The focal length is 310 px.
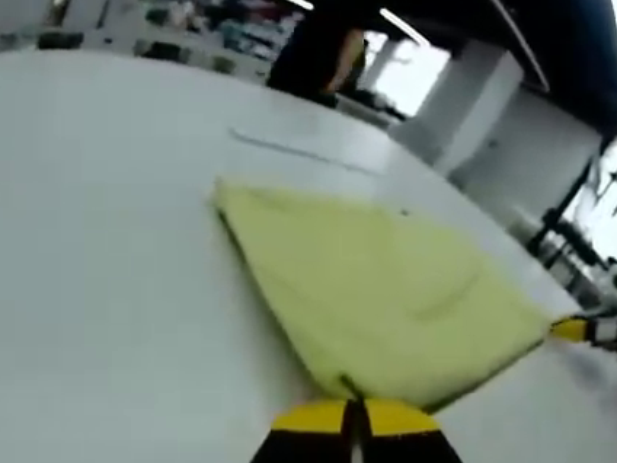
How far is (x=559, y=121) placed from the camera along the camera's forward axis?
10.907 ft

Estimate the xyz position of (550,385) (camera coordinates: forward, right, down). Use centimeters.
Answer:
(20.2, 23.1, 14.4)

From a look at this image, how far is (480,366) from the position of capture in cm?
18.0

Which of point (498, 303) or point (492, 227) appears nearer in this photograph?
point (498, 303)

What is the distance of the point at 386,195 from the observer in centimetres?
44.0

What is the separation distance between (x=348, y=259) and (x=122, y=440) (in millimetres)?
183

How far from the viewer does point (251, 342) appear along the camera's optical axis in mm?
140

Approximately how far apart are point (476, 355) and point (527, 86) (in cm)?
549.0

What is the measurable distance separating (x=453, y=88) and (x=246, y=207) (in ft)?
15.43

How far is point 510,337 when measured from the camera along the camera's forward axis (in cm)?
23.1

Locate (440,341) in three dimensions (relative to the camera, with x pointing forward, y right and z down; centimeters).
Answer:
(18.2, 8.7, 7.2)

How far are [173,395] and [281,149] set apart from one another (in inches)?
14.15

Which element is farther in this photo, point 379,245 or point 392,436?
point 379,245

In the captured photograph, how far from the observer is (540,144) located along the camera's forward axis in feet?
11.71

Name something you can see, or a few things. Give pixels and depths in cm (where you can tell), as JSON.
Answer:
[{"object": "yellow garment", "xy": [384, 299], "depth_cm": 19.6}, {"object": "white table", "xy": [50, 262]}]

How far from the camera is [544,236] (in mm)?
813

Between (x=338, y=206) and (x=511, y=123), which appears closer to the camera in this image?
(x=338, y=206)

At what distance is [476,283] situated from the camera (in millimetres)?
291
